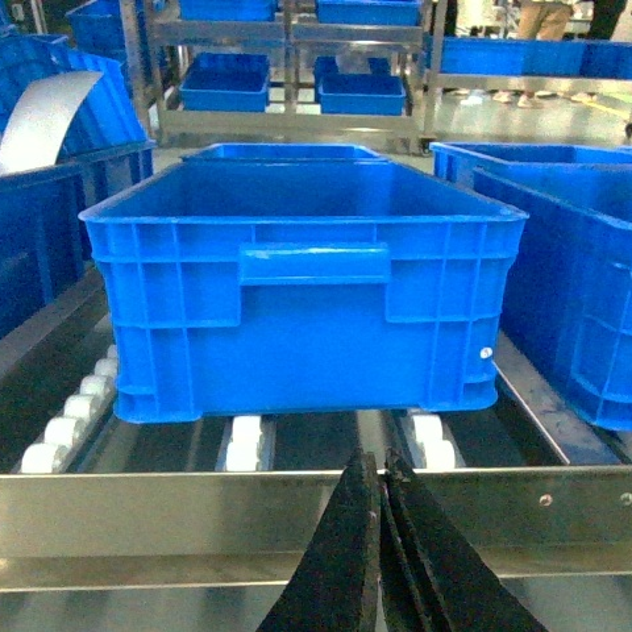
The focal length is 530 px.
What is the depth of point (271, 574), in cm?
35.2
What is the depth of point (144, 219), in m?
0.352
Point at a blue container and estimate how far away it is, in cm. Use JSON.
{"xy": [263, 296], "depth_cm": 38.4}
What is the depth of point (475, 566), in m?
0.071
